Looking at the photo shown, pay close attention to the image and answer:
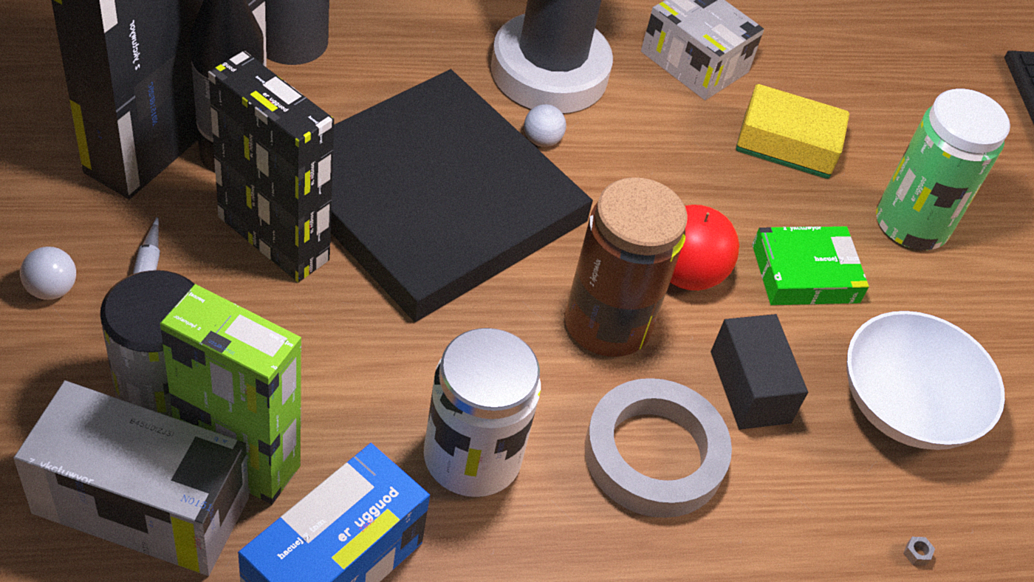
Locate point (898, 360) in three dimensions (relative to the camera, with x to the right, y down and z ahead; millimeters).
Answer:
(331, 60, 1135)

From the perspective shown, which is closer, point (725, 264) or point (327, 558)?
point (327, 558)

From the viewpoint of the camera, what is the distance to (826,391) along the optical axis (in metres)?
1.115

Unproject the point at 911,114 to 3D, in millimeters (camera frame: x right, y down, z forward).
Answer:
(406, -182, 1350)

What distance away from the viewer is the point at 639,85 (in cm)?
132.2

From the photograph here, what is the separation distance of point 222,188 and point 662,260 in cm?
38.0

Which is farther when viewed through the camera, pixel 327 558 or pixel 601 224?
pixel 601 224

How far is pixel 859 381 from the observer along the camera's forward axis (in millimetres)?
1111

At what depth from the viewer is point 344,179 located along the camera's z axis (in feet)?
3.772

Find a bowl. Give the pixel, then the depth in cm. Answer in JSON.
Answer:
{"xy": [924, 380], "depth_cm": 113.0}

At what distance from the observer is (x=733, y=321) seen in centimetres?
108.6

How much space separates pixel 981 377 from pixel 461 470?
0.458 meters

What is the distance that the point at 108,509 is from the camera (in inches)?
35.65

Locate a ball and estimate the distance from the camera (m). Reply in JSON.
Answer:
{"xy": [545, 125], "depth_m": 1.220}

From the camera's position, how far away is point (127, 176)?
1121mm

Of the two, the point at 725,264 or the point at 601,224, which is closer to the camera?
the point at 601,224

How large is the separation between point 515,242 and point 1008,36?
0.678m

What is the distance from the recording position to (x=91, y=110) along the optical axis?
3.536 ft

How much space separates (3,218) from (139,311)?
0.252m
